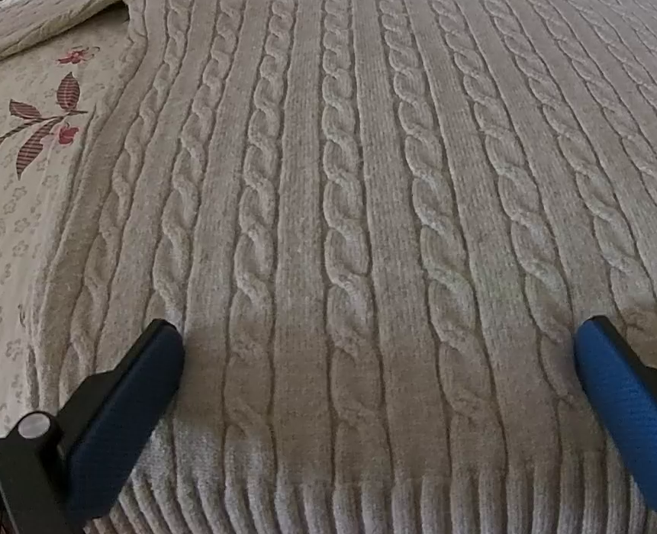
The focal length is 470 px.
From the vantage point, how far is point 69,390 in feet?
0.366

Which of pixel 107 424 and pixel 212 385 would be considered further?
pixel 212 385

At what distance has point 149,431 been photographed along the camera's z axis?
0.095 m

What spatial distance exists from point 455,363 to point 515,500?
37mm

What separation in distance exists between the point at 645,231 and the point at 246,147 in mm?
135

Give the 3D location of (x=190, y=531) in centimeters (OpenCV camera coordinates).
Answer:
(-3.5, 6.5, 9.8)

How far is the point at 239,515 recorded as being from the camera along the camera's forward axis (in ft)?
0.322

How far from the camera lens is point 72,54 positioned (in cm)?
22.5

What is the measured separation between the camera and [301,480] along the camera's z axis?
10.1 cm

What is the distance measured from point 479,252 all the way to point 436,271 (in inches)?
0.55

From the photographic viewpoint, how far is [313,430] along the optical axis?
0.106 meters

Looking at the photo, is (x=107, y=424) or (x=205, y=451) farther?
(x=205, y=451)

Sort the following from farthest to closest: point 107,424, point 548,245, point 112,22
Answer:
point 112,22 → point 548,245 → point 107,424

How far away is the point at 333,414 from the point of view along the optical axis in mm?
108

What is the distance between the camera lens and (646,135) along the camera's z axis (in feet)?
0.468

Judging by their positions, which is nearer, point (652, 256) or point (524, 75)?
point (652, 256)

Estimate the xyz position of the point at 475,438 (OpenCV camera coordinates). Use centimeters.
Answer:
(3.2, 4.1, 10.0)

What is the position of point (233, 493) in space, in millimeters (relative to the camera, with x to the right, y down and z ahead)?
(-23, 53, 100)

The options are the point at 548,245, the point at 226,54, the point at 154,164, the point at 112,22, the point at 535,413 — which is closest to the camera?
the point at 535,413

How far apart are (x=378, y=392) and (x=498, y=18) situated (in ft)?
0.612

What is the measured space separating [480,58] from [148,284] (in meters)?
0.155

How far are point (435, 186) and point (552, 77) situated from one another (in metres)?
0.084

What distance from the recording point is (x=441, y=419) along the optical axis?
10.4 cm
